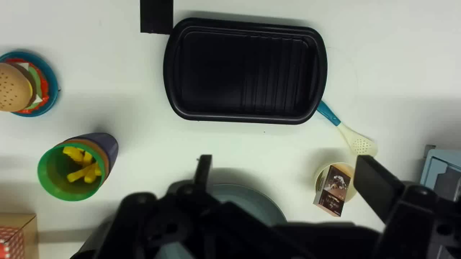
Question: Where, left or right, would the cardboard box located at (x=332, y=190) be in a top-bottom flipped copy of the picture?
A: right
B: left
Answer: A

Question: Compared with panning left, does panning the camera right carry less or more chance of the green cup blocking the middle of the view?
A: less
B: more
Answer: A

